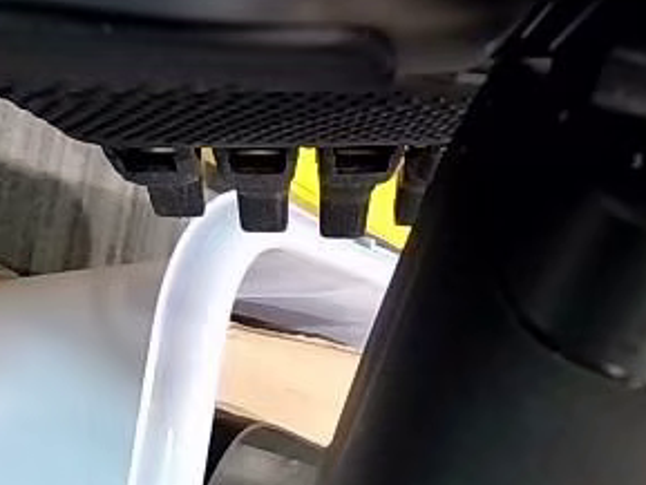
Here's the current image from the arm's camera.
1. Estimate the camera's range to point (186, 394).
0.301 metres
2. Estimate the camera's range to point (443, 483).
0.077 metres
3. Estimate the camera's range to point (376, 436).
0.084 metres
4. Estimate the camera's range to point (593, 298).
0.063 metres
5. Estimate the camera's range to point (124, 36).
0.061 metres
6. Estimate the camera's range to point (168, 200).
0.164 metres
